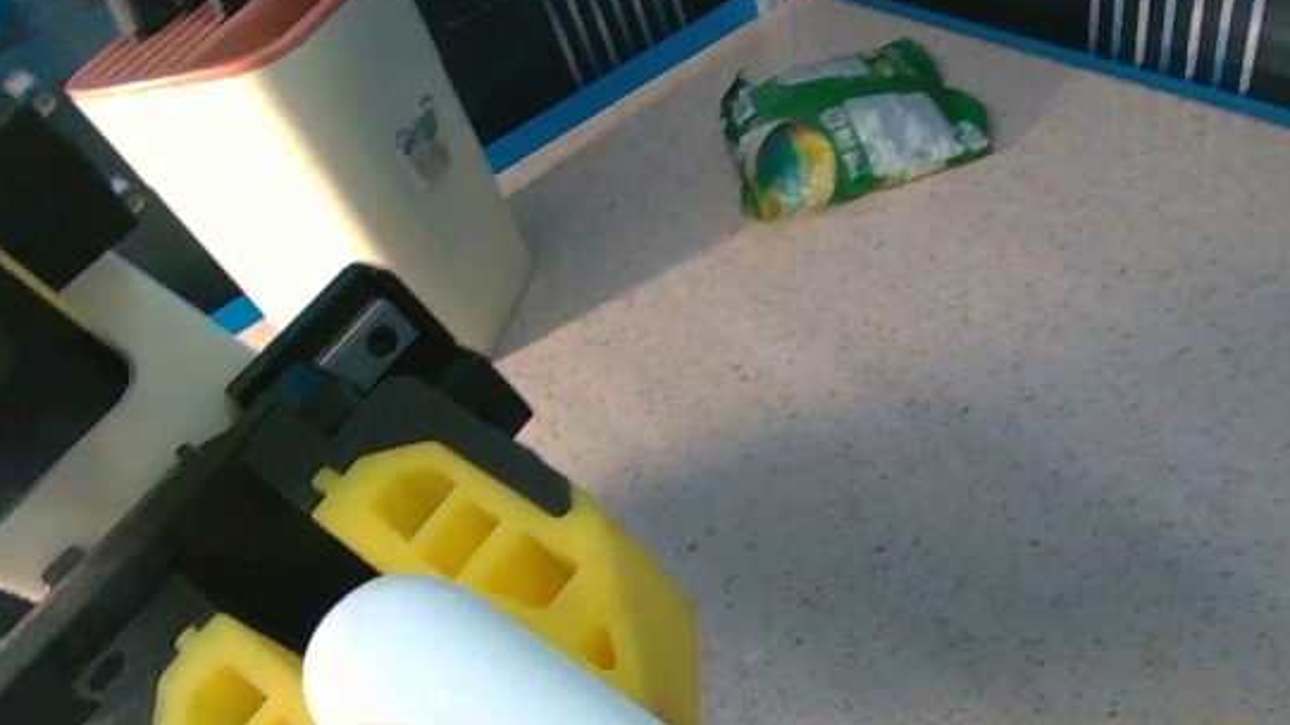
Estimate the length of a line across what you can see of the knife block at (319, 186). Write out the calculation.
True size ~ 15.3 cm
Edges: (208, 251), (462, 104)
Size in pixels = sqrt((462 - 208)**2 + (251 - 104)**2) = 293 px
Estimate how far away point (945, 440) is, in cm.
43.0
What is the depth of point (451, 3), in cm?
68.5
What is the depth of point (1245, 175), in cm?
50.2
